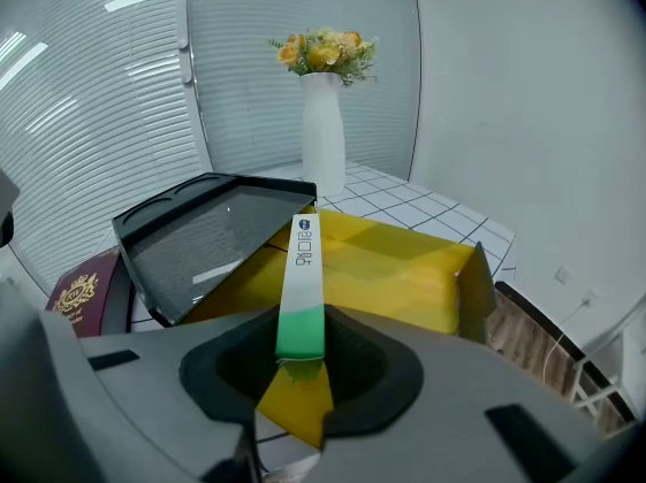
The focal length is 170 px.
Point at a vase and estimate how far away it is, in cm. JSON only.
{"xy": [324, 133], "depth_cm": 30.9}
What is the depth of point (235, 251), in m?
0.145
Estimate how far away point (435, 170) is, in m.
0.886
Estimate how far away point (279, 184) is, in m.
0.248
